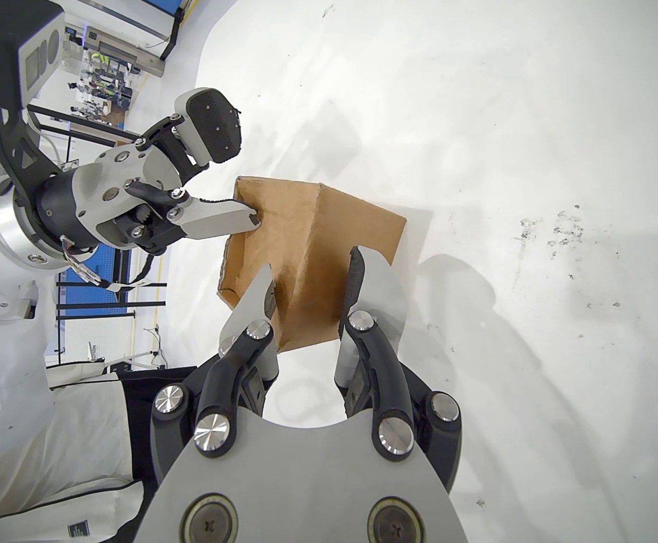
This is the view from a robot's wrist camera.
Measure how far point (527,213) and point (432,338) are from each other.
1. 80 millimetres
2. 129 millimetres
1. 80 millimetres
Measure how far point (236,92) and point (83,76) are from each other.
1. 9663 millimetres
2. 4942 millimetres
2. 4942 millimetres
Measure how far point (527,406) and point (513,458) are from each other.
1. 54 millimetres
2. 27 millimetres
2. 27 millimetres
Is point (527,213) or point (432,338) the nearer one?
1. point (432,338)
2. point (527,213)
2. point (527,213)
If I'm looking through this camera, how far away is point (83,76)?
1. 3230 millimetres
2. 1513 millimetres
1. 3230 millimetres
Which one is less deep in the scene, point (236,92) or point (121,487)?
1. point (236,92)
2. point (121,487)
1. point (236,92)
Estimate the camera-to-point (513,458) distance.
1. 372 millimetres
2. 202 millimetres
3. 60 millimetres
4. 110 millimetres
4. 110 millimetres
